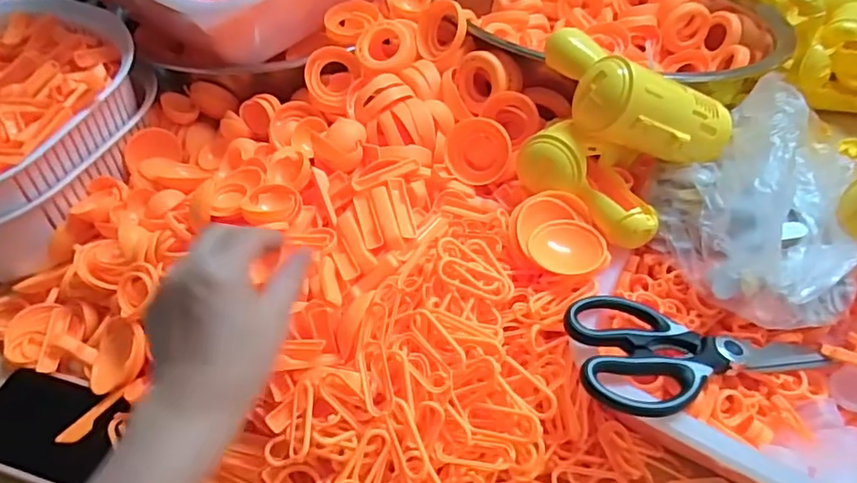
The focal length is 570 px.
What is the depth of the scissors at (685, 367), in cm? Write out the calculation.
Edge pixels: (577, 300), (824, 366)
Physical size across the line of sight ~ 16.9 cm
Size in the image = sqrt((824 - 577)**2 + (366 - 300)**2) = 256 px
Distance from the camera = focal length * physical size / size in the image = 570 * 16.9 / 256 = 37.6 cm
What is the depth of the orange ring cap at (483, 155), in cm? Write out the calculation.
Edge pixels: (479, 117), (479, 185)
Physical size across the line of sight ~ 6.0 cm
Size in the image = 185 - 117 = 68 px
Distance from the camera = focal length * physical size / size in the image = 570 * 6.0 / 68 = 50.3 cm
